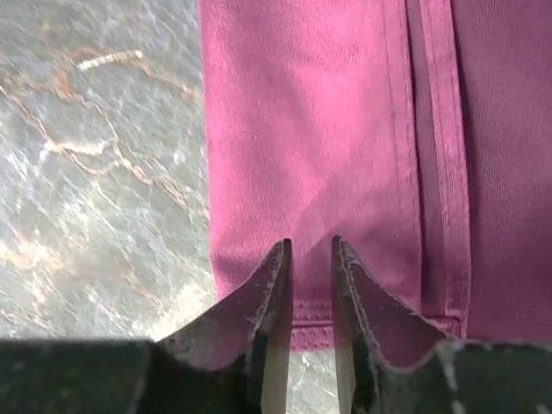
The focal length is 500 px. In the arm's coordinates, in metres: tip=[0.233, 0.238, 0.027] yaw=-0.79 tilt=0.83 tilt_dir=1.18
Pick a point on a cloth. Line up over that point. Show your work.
Cloth: pixel (509, 85)
Where the gripper would land: (325, 243)
Error right in the image ~ 0.053 m
Error up in the image ~ 0.048 m
Image right, in the arm's axes = (cos(yaw), sin(yaw)) = (cos(-0.79), sin(-0.79)) = (0.704, -0.710)
Image up, in the arm's axes = (-sin(yaw), cos(yaw)) = (0.710, 0.704)
Move = error right * image right + error up * image up = 0.053 * (0.704, -0.710) + 0.048 * (0.710, 0.704) = (0.071, -0.004) m
Goal = tip + move = (0.233, 0.238) + (0.071, -0.004) = (0.304, 0.234) m
Length of the move = sqrt(0.071**2 + (-0.004)**2) = 0.071 m
Lined up before moving (within 0.02 m)? 0.071 >= 0.02, so no
